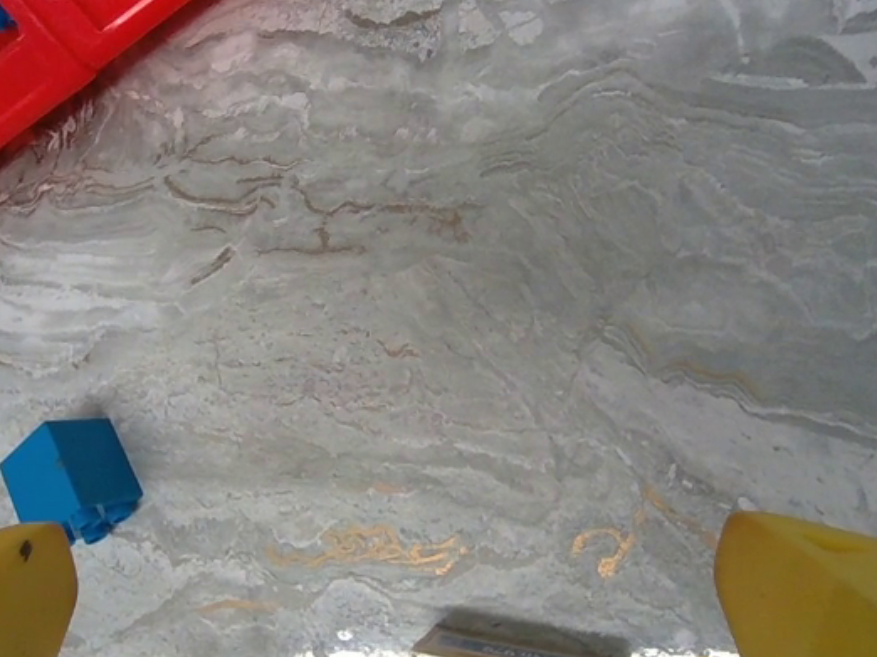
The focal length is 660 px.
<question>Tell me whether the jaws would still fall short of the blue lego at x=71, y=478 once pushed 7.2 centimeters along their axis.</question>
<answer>Yes.</answer>
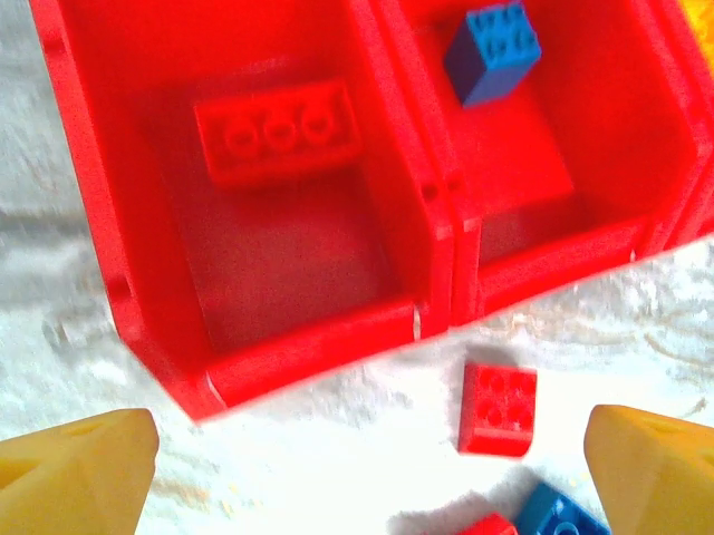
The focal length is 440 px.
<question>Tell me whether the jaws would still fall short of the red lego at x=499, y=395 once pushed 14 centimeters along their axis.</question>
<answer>No.</answer>
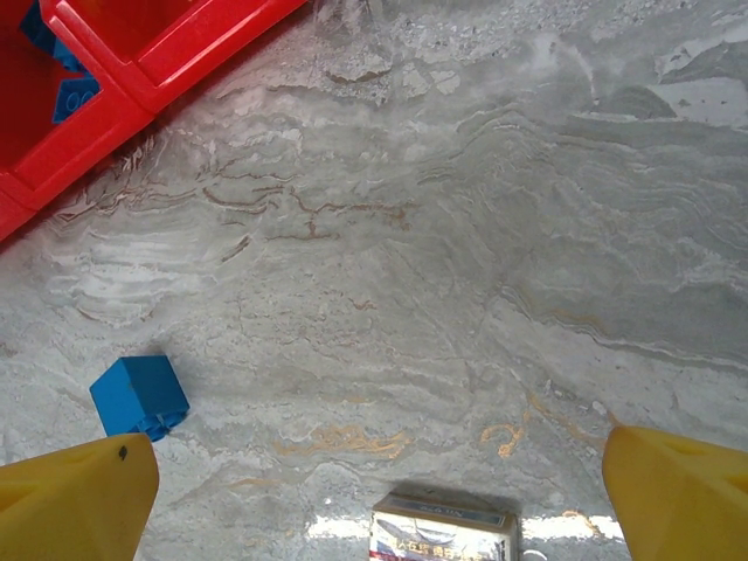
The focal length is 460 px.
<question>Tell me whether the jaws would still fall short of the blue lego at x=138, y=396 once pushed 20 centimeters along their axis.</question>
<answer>No.</answer>
